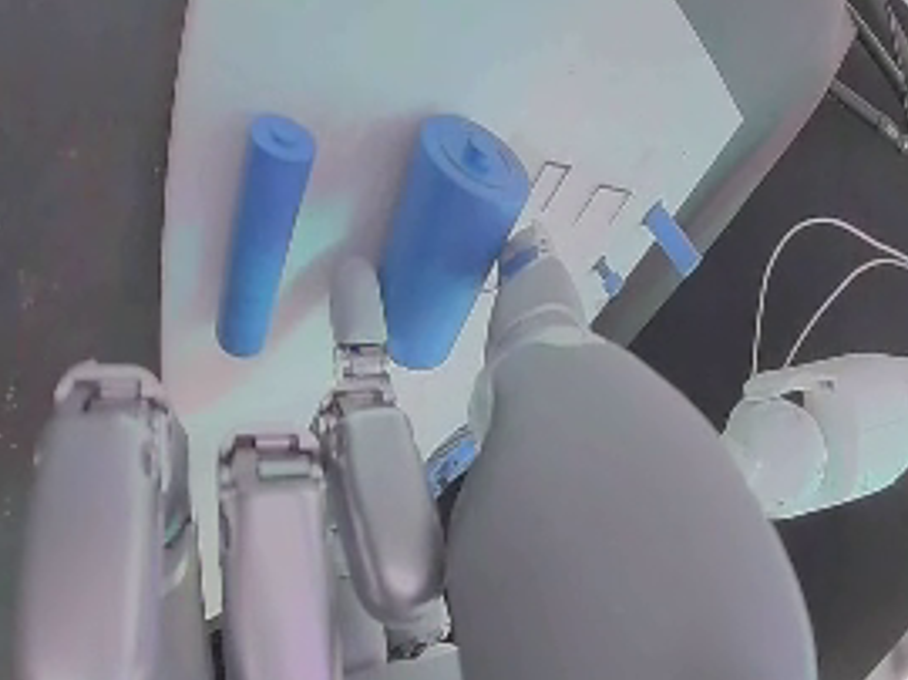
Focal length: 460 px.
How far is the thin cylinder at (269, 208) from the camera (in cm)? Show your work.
Real size ≈ 5.1 cm
Endpoints: (242, 358), (285, 120)
Size in pixels = √((285 − 242)² + (358 − 120)²) = 242 px
Distance from the camera = focal length × real size / size in pixels = 460 × 5.1 / 242 = 9.7 cm
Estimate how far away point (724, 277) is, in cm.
70.2
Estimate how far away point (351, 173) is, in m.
0.114
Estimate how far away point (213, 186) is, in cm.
8.8
